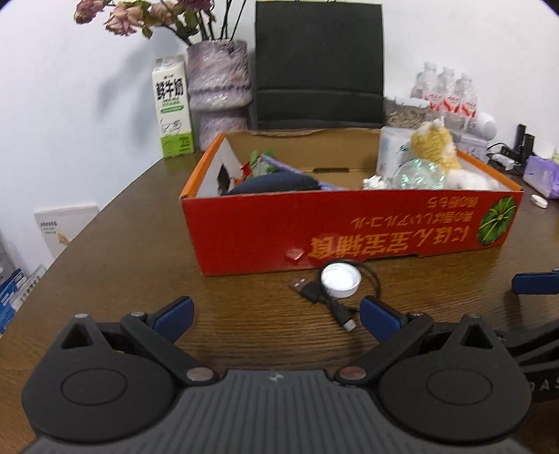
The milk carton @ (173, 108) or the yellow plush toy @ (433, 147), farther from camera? the milk carton
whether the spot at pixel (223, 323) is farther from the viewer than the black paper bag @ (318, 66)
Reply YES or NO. NO
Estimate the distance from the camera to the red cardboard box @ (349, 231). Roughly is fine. 19 cm
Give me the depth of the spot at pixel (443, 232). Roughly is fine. 20 cm
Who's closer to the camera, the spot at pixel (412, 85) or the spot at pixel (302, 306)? the spot at pixel (302, 306)
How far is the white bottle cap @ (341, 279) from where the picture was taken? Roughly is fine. 19 cm
